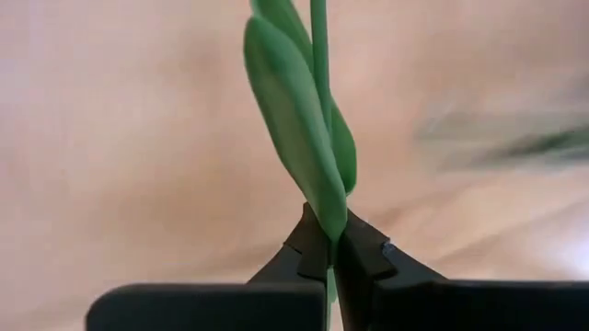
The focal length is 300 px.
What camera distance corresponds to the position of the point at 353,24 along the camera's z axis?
165 mm

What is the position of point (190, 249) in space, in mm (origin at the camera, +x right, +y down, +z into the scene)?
(-53, 41, 150)

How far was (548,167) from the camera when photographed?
0.249 metres

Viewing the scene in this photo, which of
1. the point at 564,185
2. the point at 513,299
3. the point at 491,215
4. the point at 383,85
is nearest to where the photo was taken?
the point at 513,299

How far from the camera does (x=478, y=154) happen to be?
21.6 cm

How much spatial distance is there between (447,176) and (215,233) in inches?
6.27

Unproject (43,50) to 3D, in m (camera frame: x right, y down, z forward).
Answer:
(-0.101, -0.047, 0.117)

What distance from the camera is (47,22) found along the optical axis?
0.382 ft

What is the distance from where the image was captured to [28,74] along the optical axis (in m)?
0.117

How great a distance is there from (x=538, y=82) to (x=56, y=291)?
13.13 inches

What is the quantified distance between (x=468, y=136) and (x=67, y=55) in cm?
23.4

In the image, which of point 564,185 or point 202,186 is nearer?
point 202,186

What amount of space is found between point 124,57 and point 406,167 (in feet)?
0.545

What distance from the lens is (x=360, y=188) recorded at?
18.2 centimetres

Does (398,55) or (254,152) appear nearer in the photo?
(254,152)

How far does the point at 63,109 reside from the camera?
12.2 centimetres

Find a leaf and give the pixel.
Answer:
(304, 138)

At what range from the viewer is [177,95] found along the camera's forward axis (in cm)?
13.7
